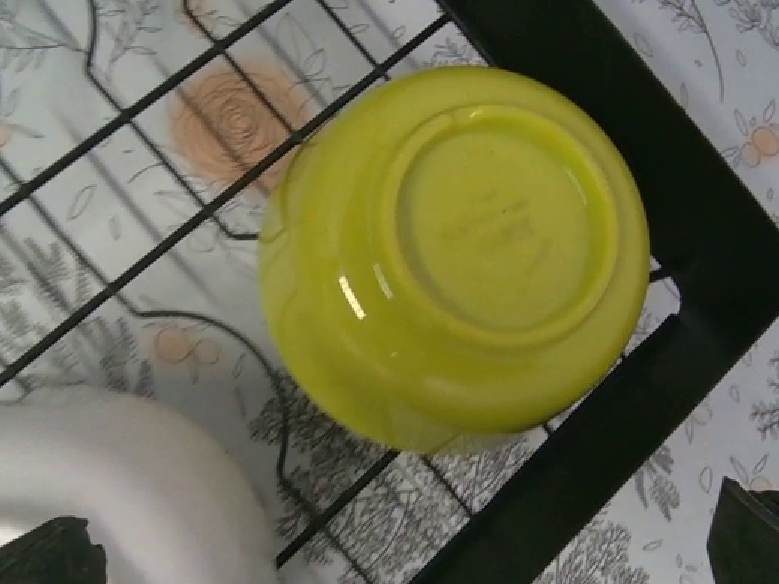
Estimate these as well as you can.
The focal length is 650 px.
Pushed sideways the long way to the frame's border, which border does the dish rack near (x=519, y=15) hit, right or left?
Left.
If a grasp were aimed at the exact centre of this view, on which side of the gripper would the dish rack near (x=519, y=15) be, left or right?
Right.
